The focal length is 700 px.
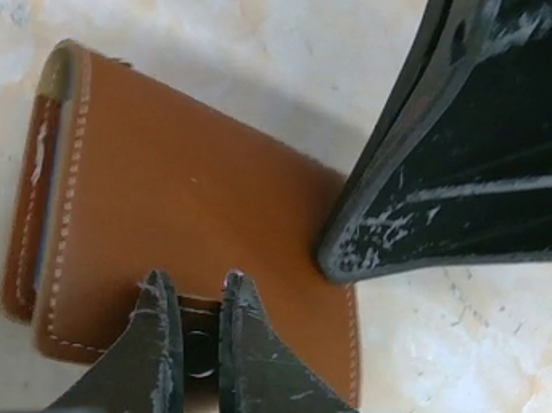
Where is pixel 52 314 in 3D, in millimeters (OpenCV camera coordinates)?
(-46, 22, 137)

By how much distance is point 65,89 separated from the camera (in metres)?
0.160

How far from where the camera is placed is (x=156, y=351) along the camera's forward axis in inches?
3.89

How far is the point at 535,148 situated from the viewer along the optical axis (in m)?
0.168

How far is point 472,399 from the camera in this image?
0.224 metres

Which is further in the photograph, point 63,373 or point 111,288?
point 63,373

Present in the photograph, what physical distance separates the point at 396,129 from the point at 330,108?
0.079 meters

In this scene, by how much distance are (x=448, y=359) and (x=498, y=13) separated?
4.88 inches

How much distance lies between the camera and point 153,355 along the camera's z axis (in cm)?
9.7

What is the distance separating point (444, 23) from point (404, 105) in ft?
0.068

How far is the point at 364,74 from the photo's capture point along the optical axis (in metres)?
0.257

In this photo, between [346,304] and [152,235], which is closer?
[152,235]

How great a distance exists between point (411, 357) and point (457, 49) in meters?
0.110

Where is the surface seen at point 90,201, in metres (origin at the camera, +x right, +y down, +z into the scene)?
(-0.041, -0.001, 0.150)

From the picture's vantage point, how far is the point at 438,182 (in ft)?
0.574

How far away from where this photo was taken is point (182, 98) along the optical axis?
6.97 inches

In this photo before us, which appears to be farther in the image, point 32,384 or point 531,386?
point 531,386

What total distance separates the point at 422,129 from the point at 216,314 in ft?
0.220

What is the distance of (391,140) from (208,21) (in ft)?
0.341

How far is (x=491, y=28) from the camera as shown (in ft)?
0.453

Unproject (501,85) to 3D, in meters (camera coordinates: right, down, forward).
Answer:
(0.049, -0.026, 0.158)

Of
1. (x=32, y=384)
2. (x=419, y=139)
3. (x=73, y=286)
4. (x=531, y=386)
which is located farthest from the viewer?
(x=531, y=386)

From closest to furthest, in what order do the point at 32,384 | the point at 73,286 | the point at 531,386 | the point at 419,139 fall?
1. the point at 73,286
2. the point at 419,139
3. the point at 32,384
4. the point at 531,386
